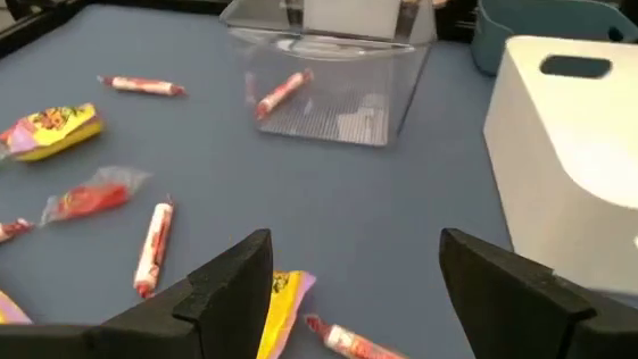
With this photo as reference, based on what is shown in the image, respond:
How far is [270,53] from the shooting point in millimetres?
265

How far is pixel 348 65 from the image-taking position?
26.4 cm

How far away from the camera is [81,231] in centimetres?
25.1

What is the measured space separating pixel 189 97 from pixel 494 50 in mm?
330

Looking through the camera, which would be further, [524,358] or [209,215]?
[209,215]

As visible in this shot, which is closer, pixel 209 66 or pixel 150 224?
pixel 150 224

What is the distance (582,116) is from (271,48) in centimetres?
28.3

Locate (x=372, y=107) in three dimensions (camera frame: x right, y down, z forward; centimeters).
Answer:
(4.2, -5.7, 29.2)

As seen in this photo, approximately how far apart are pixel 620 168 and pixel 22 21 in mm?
674

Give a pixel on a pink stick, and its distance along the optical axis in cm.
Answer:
[374,355], 19.0 cm

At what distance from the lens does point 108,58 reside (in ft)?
1.42

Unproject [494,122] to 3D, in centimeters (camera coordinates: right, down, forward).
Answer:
(15.0, -4.9, 31.4)

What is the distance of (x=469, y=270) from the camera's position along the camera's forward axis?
0.285ft

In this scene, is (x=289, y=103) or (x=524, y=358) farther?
(x=289, y=103)

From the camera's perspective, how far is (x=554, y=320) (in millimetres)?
60

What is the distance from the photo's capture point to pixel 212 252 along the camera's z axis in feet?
0.79

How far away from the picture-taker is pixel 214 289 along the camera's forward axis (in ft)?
0.23

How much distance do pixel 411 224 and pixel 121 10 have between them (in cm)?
52.9

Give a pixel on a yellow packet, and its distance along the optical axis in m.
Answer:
(280, 309), 0.194 m
